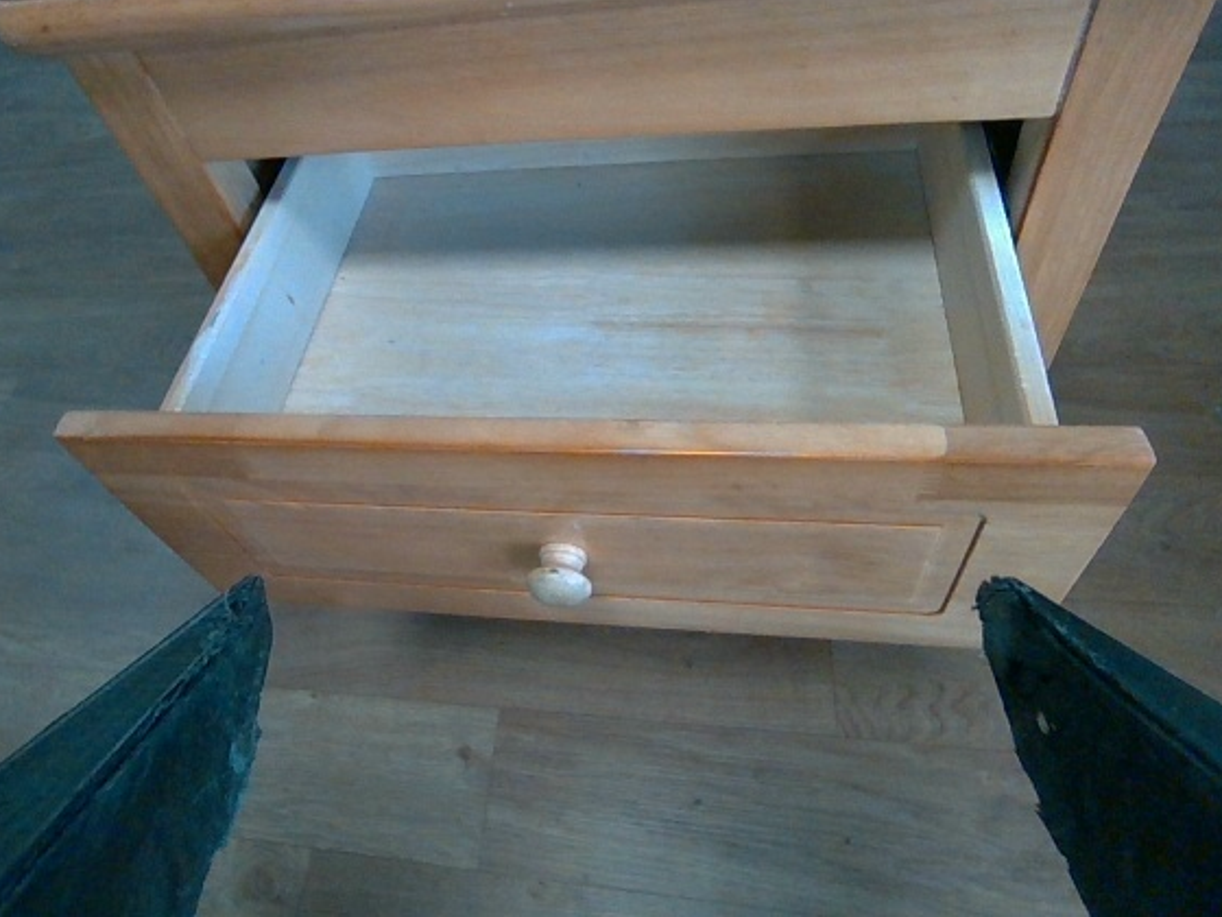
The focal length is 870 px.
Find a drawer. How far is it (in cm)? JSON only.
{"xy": [494, 439], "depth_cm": 28.2}
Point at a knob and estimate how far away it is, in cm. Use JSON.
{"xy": [561, 573], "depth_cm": 31.9}
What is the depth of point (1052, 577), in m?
0.30
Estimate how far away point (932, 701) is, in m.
0.60
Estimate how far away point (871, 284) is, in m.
0.44
